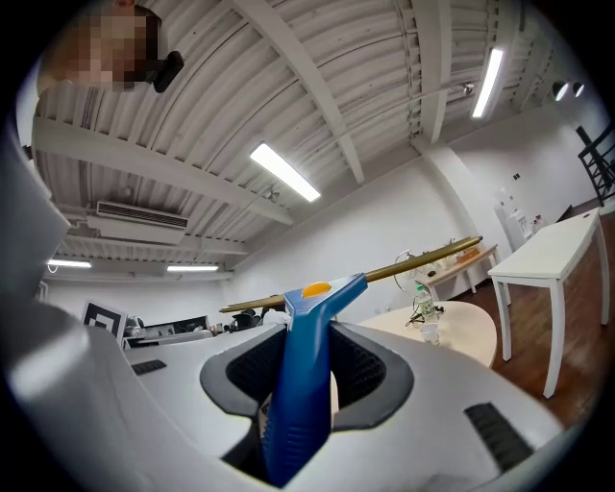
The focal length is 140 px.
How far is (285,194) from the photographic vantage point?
106.02 inches

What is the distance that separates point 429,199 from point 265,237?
3.613m

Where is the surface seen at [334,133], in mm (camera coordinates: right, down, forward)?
(317, -1368, 1488)

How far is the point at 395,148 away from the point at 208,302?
21.023 ft

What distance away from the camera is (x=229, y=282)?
168.31 inches

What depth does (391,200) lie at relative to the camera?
2400 millimetres

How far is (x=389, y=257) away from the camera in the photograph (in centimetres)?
236.3

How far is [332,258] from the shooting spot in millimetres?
2836

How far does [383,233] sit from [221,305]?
5140 mm

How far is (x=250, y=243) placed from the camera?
149.77 inches

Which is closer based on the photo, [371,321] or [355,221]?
[371,321]

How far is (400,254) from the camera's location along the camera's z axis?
2281 millimetres

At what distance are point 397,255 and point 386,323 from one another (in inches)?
69.66

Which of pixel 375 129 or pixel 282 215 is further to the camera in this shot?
pixel 282 215

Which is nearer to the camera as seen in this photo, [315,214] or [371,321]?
[371,321]

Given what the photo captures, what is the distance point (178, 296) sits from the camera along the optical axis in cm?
320.4

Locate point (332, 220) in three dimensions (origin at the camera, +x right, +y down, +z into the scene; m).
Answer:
(0.491, -0.511, 2.890)

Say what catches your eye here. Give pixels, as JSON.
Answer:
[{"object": "blade", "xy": [423, 259]}, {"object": "squeegee handle", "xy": [299, 384]}]
